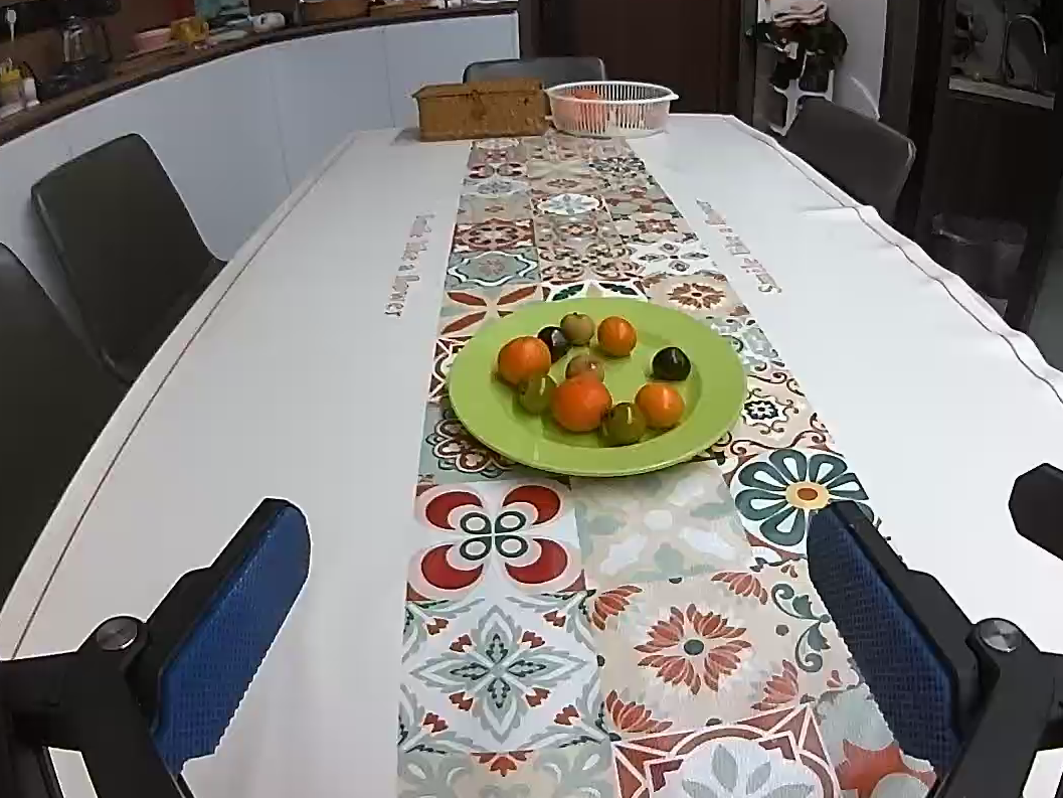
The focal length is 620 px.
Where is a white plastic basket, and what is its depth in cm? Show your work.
Pixel: (578, 108)
Opposite edges: (550, 109), (669, 109)
Apparent size = 669 - 550 = 119 px
Actual size ~ 23.5 cm
Depth = focal length * actual size / apparent size = 620 * 23.5 / 119 = 122.4 cm
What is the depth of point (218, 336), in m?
0.556
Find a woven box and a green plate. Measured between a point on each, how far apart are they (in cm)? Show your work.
Woven box: at (506, 108), depth ~ 115.7 cm
Green plate: at (490, 412), depth ~ 42.7 cm
Gap in the image plane ~ 49.6 cm
Depth gap = 115.7 - 42.7 = 73.0 cm
Total distance = sqrt(gap in the image plane**2 + depth gap**2) = sqrt(49.6**2 + 73.0**2) = 88.3 cm
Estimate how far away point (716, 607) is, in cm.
30.0
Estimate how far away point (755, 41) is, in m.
2.244
